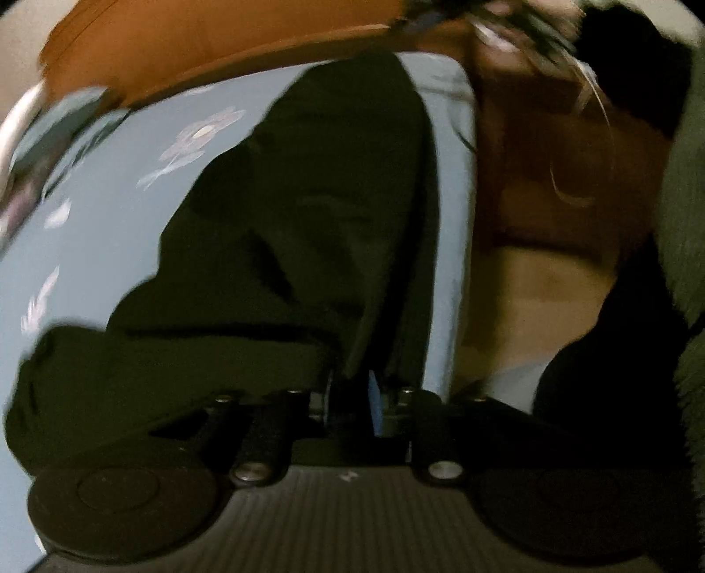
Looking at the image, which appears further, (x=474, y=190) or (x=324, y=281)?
(x=474, y=190)

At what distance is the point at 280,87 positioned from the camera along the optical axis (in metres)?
0.54

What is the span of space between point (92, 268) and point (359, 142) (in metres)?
0.36

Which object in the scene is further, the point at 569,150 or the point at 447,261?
the point at 569,150

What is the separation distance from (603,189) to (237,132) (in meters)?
0.69

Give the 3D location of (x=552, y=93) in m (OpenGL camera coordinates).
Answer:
(0.347, 0.339, -0.389)

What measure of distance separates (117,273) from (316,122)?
11.76 inches

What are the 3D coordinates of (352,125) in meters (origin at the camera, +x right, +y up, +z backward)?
(0.007, 0.202, -0.353)

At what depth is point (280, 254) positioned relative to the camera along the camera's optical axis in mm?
259

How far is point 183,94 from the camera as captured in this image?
0.71 metres

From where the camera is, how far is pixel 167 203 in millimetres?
359

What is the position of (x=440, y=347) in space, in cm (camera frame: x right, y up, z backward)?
(6.0, -3.4, -20.1)

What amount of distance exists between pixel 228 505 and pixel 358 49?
0.76m

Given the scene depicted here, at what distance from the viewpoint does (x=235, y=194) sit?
0.31 metres

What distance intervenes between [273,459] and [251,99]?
64.4cm

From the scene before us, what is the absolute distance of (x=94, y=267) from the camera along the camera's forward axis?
1.051ft

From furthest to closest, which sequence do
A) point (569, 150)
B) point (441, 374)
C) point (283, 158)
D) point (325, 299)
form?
point (569, 150) → point (283, 158) → point (325, 299) → point (441, 374)

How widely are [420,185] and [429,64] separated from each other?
1.299 ft

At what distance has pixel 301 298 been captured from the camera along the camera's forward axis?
0.23 m

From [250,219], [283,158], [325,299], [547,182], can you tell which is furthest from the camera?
[547,182]

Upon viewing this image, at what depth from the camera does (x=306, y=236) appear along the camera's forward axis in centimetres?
26.6

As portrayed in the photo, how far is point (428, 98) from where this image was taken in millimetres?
394

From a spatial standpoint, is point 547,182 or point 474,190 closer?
point 474,190
